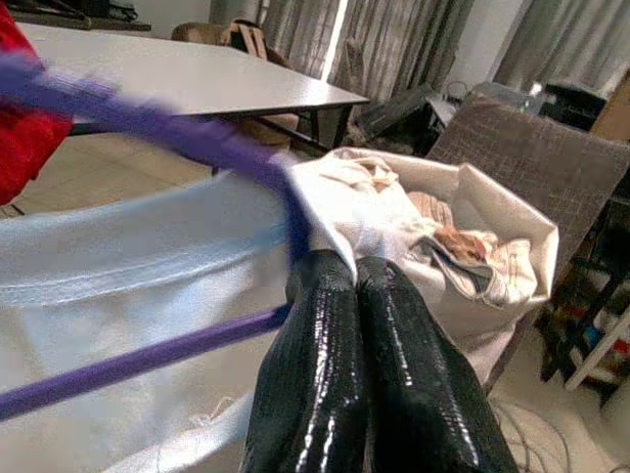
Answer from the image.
shallower of the surface at (6, 162) and the surface at (402, 291)	The surface at (402, 291).
the surface at (347, 304) depth from viewpoint	7 cm.
the surface at (579, 183) depth estimate	79 cm.
the surface at (64, 287) distance from lens	13 cm.
depth reading for the surface at (93, 248)	13 cm.
lens-to-surface at (404, 219) distance	59 cm.
